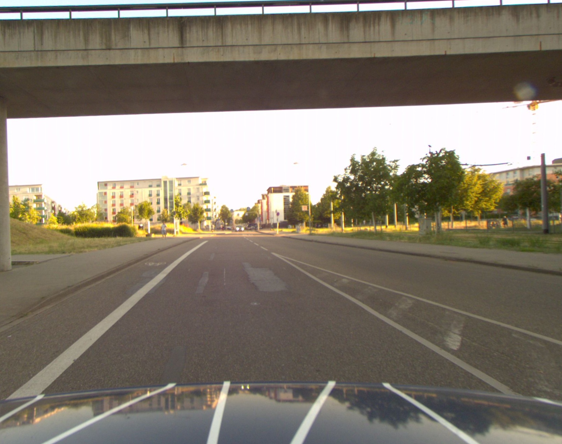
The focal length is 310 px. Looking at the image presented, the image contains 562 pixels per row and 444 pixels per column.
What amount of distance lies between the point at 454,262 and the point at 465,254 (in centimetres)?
258

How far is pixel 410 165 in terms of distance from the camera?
22.7 meters

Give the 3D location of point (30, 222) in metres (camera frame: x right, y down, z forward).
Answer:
(-23.53, 0.06, 25.55)

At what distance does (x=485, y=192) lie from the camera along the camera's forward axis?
51460 millimetres

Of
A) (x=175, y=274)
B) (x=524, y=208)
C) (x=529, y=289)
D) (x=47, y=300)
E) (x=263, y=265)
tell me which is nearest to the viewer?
(x=47, y=300)

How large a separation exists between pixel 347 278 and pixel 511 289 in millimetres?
3651

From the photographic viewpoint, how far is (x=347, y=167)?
29.2m

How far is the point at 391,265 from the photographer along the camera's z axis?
12274mm

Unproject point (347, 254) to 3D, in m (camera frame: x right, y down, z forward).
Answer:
(3.24, 1.64, 16.69)

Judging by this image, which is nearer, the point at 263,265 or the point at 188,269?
the point at 188,269

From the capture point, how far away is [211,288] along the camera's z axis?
7.71 metres

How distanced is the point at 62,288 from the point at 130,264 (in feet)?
13.4

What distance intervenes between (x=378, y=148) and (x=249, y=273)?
24.5m

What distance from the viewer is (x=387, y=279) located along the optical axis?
9414 mm

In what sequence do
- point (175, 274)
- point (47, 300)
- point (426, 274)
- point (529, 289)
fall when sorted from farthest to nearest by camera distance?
point (426, 274)
point (175, 274)
point (529, 289)
point (47, 300)

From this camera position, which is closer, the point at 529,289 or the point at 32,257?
the point at 529,289

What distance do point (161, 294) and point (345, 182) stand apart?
24.7 meters

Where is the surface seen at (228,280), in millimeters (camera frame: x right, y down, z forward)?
(-1573, 1701, 8868)

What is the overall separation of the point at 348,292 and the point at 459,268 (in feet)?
20.5

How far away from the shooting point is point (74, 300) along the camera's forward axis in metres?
6.20

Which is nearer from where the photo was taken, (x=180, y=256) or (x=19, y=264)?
(x=19, y=264)

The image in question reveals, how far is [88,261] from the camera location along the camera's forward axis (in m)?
11.7

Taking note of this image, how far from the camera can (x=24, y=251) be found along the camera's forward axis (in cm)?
1476
